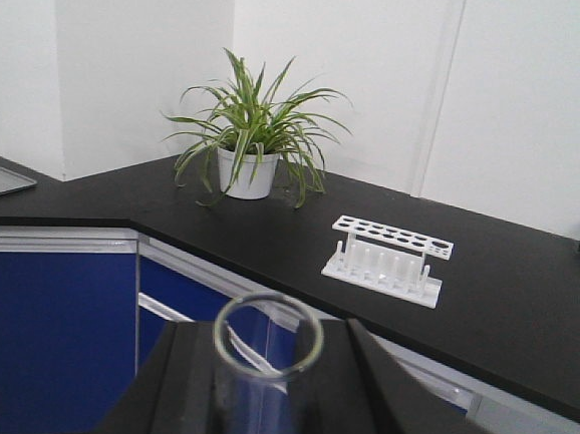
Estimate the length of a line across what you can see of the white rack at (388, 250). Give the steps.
Physical size ≈ 13.3 cm
Opposite edges: (377, 291), (395, 227)
Size in pixels = √((395 − 377)² + (291 − 227)²) = 66 px
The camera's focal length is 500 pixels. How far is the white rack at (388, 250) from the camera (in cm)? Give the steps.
Depth = focal length × physical size / size in pixels = 500 × 13.3 / 66 = 100.8 cm
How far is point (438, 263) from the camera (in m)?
1.067
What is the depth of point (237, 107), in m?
1.264
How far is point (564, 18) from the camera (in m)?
1.166
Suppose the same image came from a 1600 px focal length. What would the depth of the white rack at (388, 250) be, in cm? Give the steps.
Depth = focal length × physical size / size in pixels = 1600 × 13.3 / 66 = 322.4 cm
